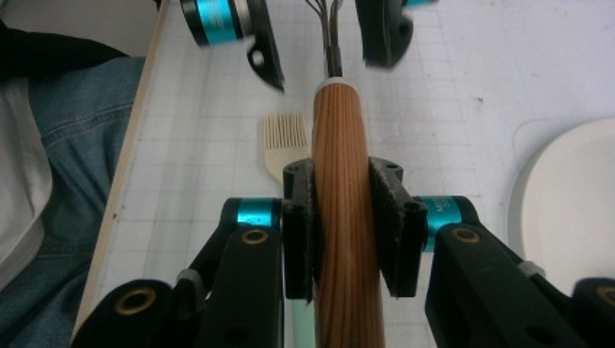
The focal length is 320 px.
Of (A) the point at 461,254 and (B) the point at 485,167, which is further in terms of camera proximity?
(B) the point at 485,167

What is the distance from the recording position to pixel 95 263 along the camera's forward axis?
7.50 inches

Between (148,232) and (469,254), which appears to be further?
(148,232)

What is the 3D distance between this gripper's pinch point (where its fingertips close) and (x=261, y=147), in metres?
0.121

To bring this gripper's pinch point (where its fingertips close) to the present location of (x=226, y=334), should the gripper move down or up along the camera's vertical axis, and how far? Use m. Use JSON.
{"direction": "down", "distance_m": 0.017}

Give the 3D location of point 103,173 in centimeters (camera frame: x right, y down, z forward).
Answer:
(-19.6, 0.0, 30.1)

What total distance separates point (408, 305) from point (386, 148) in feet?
0.339

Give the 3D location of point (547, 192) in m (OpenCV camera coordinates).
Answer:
(0.154, 0.012, 0.201)

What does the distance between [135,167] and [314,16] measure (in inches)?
7.56

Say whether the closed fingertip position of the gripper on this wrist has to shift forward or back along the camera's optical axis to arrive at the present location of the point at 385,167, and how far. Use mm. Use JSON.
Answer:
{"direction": "back", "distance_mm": 30}

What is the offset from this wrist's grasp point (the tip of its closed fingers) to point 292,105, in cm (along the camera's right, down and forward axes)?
(-2.1, -5.8, 12.5)

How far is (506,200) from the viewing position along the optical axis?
0.210m

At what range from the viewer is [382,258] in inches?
2.99

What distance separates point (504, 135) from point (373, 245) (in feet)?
0.675

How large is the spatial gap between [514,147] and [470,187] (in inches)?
1.97

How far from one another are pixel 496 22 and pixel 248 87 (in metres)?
0.227

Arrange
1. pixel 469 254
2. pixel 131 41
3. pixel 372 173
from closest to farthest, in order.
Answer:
pixel 469 254, pixel 372 173, pixel 131 41

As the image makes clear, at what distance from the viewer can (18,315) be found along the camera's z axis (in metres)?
0.246

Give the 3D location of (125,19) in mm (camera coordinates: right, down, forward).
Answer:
(-696, -587, 1194)

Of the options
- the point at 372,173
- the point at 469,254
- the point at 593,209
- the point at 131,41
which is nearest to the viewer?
the point at 469,254

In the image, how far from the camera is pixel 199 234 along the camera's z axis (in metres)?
0.198

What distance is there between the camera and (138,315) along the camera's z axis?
0.157 ft

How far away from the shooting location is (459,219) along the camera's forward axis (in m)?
0.072

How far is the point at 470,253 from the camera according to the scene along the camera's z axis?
0.200 feet

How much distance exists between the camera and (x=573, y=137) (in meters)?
0.218

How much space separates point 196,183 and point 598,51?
0.343 m

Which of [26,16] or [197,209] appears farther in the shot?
[26,16]
